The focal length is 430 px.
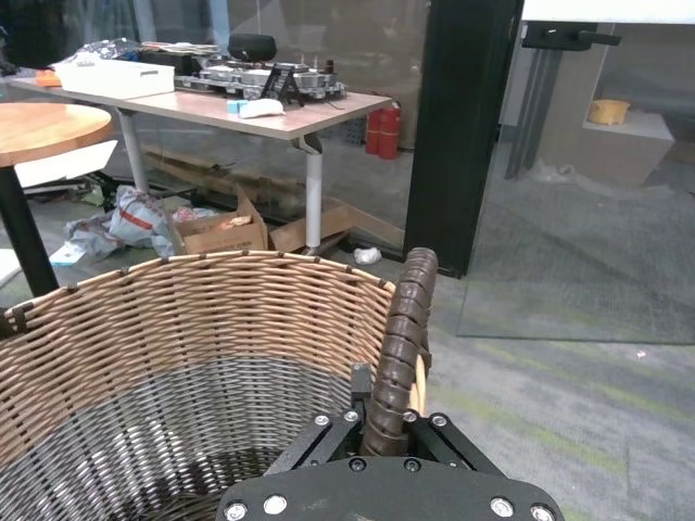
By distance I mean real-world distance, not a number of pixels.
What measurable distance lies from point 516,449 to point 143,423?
1.065 m

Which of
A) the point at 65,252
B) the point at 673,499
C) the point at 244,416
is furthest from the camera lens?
the point at 65,252

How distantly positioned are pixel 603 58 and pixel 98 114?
53.89 inches

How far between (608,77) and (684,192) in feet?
1.457

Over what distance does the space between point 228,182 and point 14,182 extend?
4.294 feet

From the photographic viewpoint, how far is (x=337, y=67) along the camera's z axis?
178.9 cm

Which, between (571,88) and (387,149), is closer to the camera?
(571,88)

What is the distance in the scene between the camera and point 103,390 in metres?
0.376

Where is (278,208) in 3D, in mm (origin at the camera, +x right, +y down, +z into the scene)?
(-370, -290, 2307)

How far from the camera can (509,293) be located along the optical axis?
1.470 meters

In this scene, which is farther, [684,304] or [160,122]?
[160,122]

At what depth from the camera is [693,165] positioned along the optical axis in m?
1.204

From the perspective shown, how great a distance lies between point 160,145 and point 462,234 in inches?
73.77

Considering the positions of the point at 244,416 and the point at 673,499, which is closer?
the point at 244,416

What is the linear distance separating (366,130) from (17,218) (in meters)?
1.322

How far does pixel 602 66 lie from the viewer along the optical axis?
42.75 inches

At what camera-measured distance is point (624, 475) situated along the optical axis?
43.48 inches

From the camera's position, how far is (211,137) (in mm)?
2384

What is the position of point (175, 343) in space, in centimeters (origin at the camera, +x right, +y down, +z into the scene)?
(-16.4, 7.7, 40.8)

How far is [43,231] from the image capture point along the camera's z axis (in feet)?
6.809

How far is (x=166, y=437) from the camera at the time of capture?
426 mm

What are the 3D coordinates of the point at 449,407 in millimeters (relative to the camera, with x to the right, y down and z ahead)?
(305, 435, 1284)

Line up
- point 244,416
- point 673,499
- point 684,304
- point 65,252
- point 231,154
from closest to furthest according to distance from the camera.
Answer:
1. point 244,416
2. point 673,499
3. point 684,304
4. point 65,252
5. point 231,154
